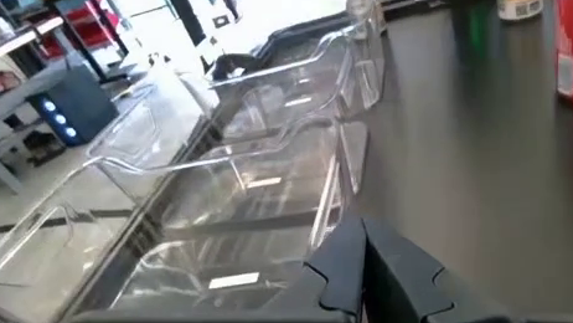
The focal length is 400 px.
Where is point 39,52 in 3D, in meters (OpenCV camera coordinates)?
(-1.960, -0.864, 3.389)

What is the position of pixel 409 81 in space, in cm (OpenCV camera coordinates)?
(16.1, -10.4, 51.2)

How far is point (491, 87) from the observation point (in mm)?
429

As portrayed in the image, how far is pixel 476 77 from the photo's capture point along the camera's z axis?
0.457 metres

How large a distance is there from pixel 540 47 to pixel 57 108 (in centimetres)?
324.0

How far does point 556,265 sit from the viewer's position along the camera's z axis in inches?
9.58

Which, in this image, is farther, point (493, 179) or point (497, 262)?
point (493, 179)

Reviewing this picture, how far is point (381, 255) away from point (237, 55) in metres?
0.695

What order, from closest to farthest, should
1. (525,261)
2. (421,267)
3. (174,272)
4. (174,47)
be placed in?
(421,267) → (525,261) → (174,272) → (174,47)

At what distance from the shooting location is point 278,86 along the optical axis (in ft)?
1.688

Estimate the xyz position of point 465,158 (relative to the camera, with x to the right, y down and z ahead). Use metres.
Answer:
(0.165, -0.003, 0.356)

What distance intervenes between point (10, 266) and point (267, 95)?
328 mm

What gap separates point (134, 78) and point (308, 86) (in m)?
3.761

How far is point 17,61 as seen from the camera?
332.6 cm

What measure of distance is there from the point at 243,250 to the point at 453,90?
0.978 feet

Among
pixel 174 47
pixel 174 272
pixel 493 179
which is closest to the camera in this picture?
pixel 493 179

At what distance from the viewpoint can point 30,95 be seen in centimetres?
297.6

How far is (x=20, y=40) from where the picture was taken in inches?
117.52

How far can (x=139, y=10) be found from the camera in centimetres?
417.4

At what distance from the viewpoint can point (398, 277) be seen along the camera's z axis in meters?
0.069

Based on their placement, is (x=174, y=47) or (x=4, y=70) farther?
(x=174, y=47)

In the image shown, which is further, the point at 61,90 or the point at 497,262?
the point at 61,90

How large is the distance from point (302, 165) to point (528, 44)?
320 mm
